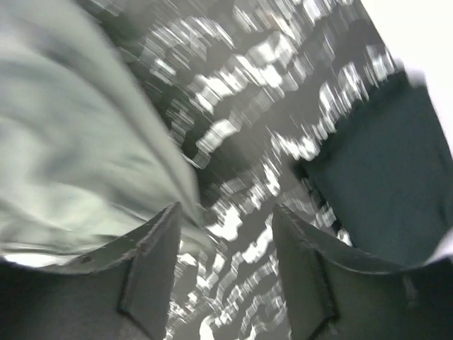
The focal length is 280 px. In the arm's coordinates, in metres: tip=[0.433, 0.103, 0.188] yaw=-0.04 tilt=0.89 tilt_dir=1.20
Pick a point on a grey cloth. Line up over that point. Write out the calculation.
Grey cloth: pixel (92, 164)
Spot straight below the gripper: (170, 183)
Gap right in the picture ~ -0.076 m
Gap up in the picture ~ 0.023 m
Picture right, in the arm's axes = (cos(yaw), sin(yaw)) = (cos(-0.04), sin(-0.04)) = (0.999, -0.040)
Picture up, in the arm's axes = (-sin(yaw), cos(yaw)) = (0.040, 0.999)
Move = gap right * picture right + gap up * picture up = -0.076 * (0.999, -0.040) + 0.023 * (0.040, 0.999) = (-0.075, 0.026) m
New position = tip + move = (0.433, 0.103) + (-0.075, 0.026) = (0.358, 0.129) m
Distance to move = sqrt((-0.075)**2 + 0.026**2) = 0.079 m
Lined up to begin with (within 0.02 m)? 0.079 >= 0.02, so no
